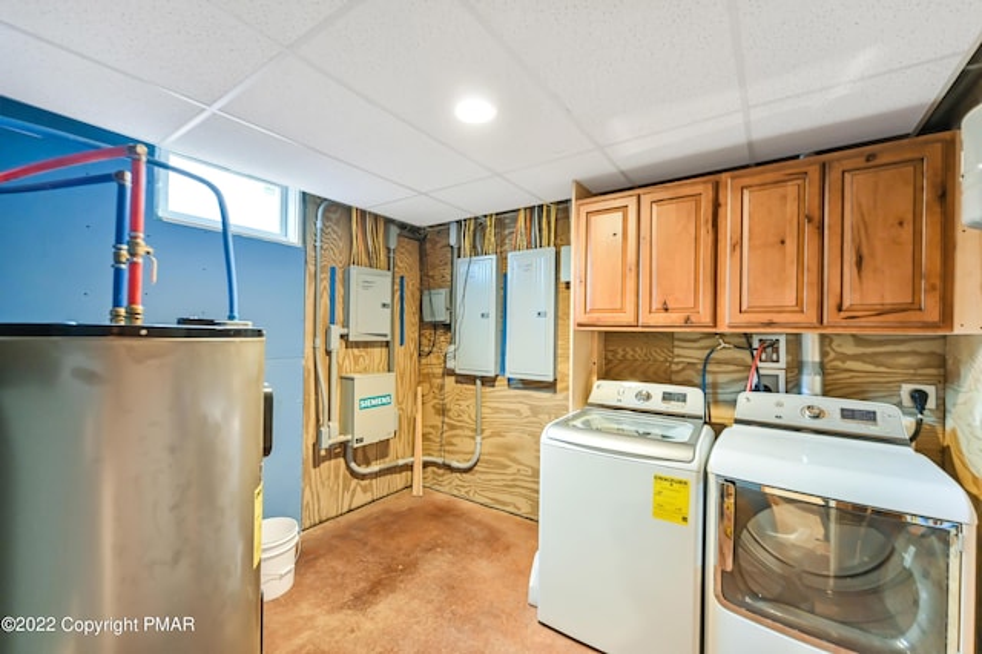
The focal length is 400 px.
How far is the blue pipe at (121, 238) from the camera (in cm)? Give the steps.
Endpoints: (120, 170), (119, 324)
True span ≈ 39.4 cm
Span in pixels = √((120 − 119)² + (324 − 170)²) = 154 px
Distance = focal length × true span ÷ span in pixels = 400 × 39.4 ÷ 154 = 102.3 cm
